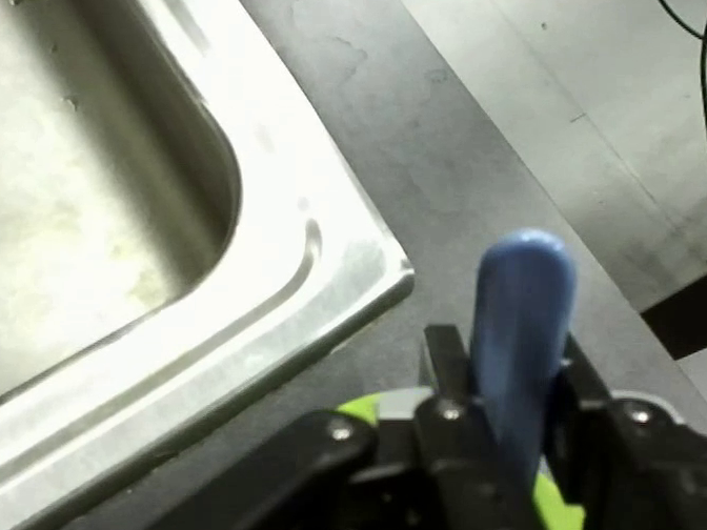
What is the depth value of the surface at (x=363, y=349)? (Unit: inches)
I'd estimate 10.7 in.
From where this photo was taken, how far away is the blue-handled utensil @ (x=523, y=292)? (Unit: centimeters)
Close to 14.3 cm.
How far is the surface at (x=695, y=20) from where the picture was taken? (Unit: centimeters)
Its depth is about 144.4 cm.
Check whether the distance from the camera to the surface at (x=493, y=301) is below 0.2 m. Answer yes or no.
yes
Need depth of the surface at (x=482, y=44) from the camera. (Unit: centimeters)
Around 138.9 cm.
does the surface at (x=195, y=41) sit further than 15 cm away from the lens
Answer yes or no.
yes
